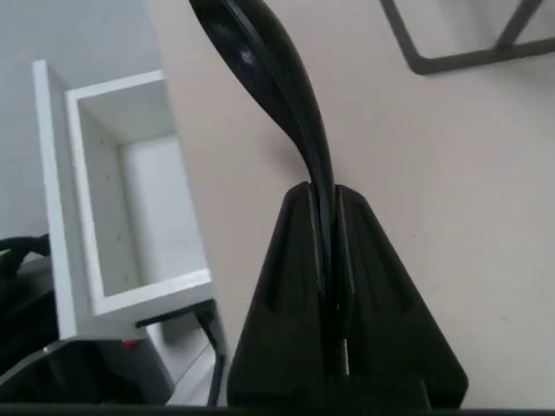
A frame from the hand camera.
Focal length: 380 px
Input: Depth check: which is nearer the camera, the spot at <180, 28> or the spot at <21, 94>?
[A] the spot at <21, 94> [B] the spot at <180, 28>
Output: [B] the spot at <180, 28>
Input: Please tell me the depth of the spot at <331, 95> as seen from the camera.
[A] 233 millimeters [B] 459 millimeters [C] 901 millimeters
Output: [A] 233 millimeters
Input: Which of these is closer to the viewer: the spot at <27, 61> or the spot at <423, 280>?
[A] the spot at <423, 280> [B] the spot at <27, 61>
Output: [A] the spot at <423, 280>
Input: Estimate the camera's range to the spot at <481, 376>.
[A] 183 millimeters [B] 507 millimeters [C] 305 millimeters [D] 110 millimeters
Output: [A] 183 millimeters
